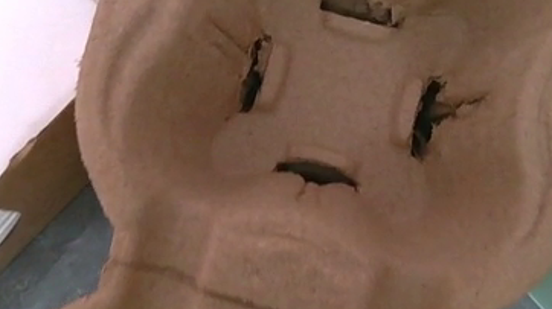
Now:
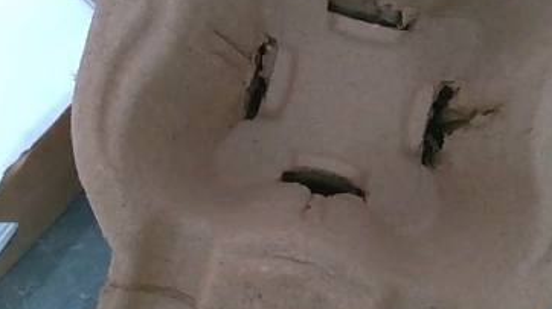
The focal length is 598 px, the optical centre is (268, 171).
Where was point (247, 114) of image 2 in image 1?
[243, 108]
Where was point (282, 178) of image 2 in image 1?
[277, 169]
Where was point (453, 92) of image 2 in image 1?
[441, 86]
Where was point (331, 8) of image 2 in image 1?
[324, 6]
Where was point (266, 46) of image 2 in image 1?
[261, 42]
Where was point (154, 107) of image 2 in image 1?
[156, 92]
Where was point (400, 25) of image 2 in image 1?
[389, 22]
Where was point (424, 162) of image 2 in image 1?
[413, 153]
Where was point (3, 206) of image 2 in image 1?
[8, 193]
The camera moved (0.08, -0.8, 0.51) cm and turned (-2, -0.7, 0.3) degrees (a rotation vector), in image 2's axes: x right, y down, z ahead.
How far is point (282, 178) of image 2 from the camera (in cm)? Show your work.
Match in image 1: (277, 169)
Lens distortion: small
Without the rotation = (277, 169) rotated by (2, 0.7, -0.3) degrees = (284, 148)
Parallax in y = 148 - 178 = -30 px
Pixels from centre = 148 - 171 = -23 px
Depth = (focal length · move down - pixels from centre · move ahead) / parallax = (598 · (-0.8) - (-23) · 0.51) / (-30) = (-478.4 - (-11.73)) / (-30) = -466.67 / (-30) = 15.6 cm
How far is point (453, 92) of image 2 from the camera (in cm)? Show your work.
Match in image 1: (441, 86)
Lens distortion: small
Without the rotation = (441, 86) rotated by (2, 0.7, -0.3) degrees = (449, 63)
Parallax in y = 63 - 92 = -29 px
Pixels from centre = 63 - 171 = -108 px
Depth = (focal length · move down - pixels from centre · move ahead) / parallax = (598 · (-0.8) - (-108) · 0.51) / (-29) = (-478.4 - (-55.08)) / (-29) = -423.32 / (-29) = 14.6 cm
